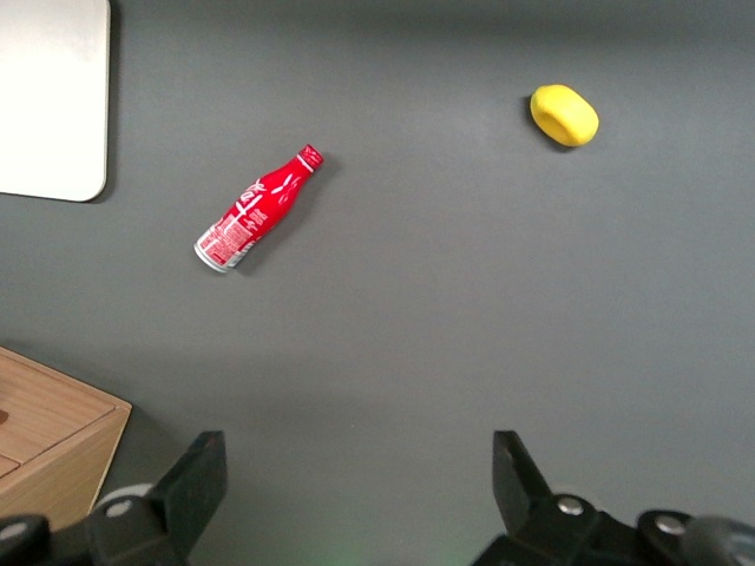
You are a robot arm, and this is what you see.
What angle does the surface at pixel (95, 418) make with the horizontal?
88°.
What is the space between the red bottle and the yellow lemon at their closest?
25.3 centimeters.
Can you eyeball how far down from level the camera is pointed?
83°.
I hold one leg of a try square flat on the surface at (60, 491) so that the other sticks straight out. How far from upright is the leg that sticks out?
89°.
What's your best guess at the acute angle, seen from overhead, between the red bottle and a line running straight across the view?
44°.
